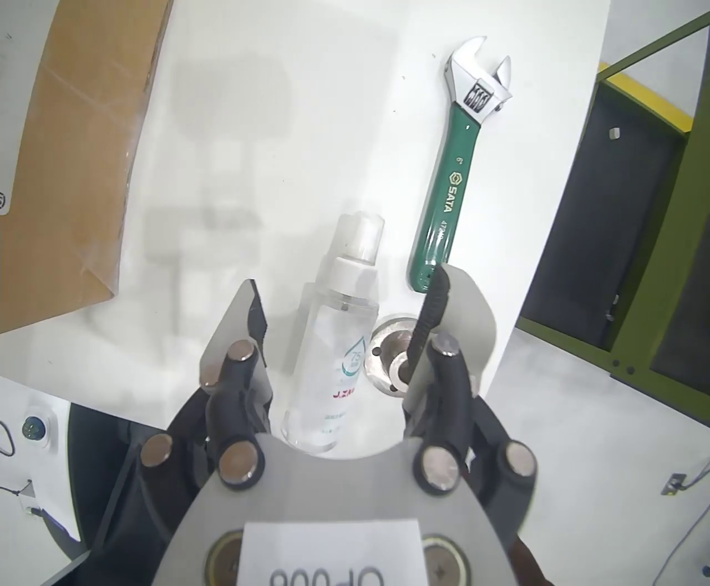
Q: Tell me how far into the scene the point at (285, 402) sits, measured from the camera.
A: Estimated at 0.191 m.
Q: Estimate depth: the green-handled adjustable wrench at pixel (450, 183).
A: It's about 0.157 m away.
Q: how far apart the point at (214, 248) and the green-handled adjustable wrench at pixel (450, 183)
A: About 0.153 m apart.
Q: The point at (417, 110) and the point at (567, 294): which one is nearer to the camera?
A: The closer one is the point at (417, 110).
